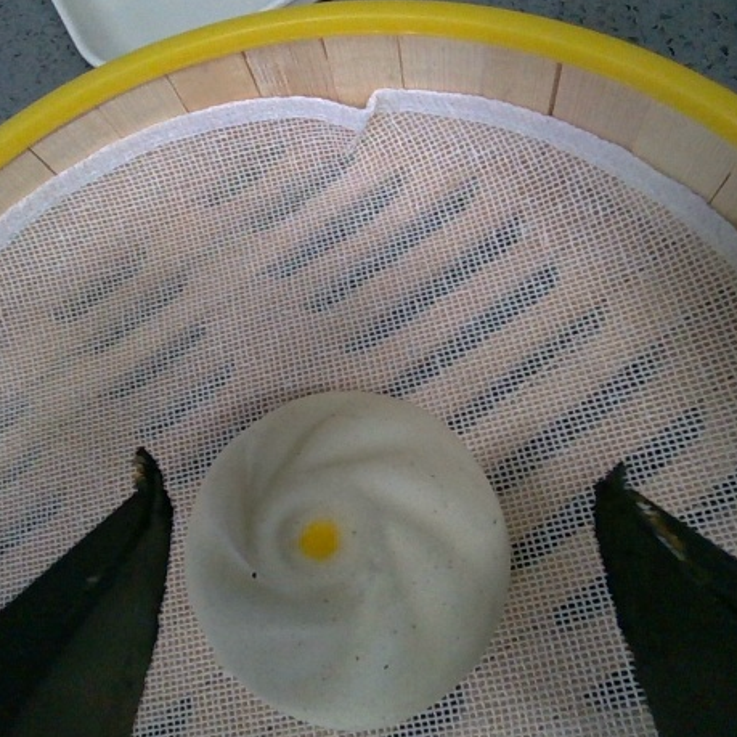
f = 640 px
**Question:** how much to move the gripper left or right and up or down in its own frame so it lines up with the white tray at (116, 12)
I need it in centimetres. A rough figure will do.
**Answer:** Move the gripper 8 centimetres left and 7 centimetres up.

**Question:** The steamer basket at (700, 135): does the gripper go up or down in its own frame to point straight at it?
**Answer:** Move up.

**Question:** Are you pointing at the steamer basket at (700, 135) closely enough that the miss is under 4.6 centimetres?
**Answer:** No

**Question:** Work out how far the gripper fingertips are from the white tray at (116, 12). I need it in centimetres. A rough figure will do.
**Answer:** roughly 21 centimetres

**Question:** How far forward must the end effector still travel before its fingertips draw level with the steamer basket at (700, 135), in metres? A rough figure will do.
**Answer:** 0.03 metres ahead.

